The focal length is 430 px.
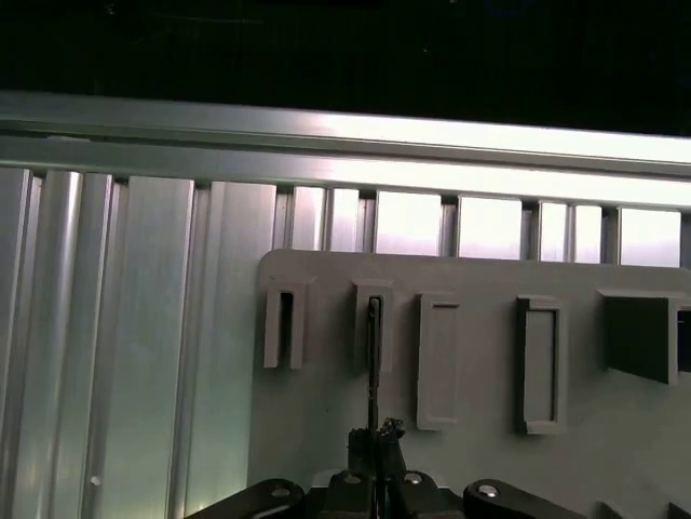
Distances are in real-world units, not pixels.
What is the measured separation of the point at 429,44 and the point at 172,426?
105.7 centimetres

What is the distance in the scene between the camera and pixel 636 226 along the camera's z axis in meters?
0.207

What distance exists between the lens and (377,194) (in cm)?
20.5

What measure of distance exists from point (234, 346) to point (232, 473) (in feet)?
0.191

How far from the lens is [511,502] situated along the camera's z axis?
9.9cm

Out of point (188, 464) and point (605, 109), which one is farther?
point (605, 109)

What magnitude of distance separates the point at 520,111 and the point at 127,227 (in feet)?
3.355

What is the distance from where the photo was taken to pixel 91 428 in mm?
198

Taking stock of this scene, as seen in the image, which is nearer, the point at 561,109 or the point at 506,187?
the point at 506,187

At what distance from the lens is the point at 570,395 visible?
0.642 ft

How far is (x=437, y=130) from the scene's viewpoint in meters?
0.205

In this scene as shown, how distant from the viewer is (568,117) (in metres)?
1.010

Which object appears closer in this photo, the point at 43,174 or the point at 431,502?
the point at 431,502

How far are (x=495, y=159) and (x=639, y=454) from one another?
0.501 ft

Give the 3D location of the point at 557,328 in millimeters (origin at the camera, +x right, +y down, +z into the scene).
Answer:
(93, 27, 185)

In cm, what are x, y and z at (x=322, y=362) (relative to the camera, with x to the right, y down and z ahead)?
(-1.0, 4.4, 19.5)

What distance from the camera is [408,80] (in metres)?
1.008

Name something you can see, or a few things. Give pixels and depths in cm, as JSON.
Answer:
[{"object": "aluminium table", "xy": [432, 162], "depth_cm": 20.6}]
